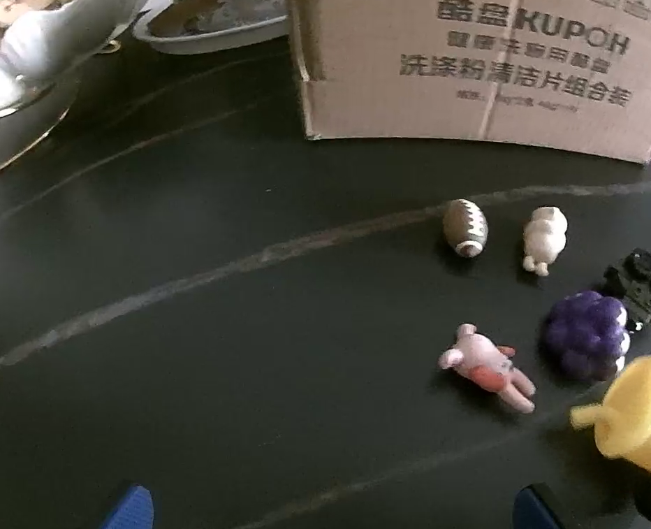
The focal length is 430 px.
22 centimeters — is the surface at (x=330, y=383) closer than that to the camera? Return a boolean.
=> True
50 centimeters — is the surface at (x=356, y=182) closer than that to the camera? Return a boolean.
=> True
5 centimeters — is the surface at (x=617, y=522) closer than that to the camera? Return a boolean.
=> False
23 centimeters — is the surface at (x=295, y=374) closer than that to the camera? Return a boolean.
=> True
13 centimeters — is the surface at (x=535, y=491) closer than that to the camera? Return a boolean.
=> True
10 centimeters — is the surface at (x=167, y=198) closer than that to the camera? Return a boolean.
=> False
